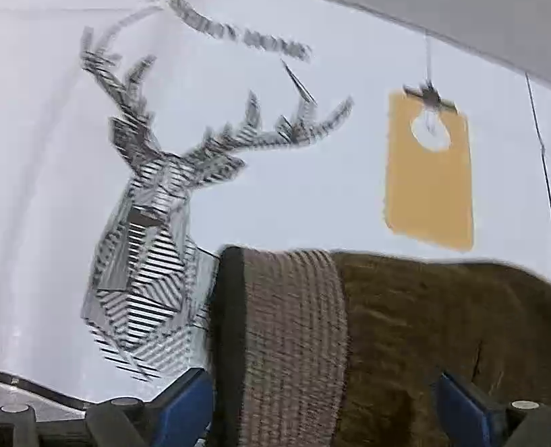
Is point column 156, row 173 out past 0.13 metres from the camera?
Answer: yes
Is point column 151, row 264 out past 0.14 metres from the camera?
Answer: yes
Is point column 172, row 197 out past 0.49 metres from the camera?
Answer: no
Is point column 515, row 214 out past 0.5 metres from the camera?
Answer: no
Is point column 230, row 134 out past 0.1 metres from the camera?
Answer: yes
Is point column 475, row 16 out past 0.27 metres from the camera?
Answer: yes
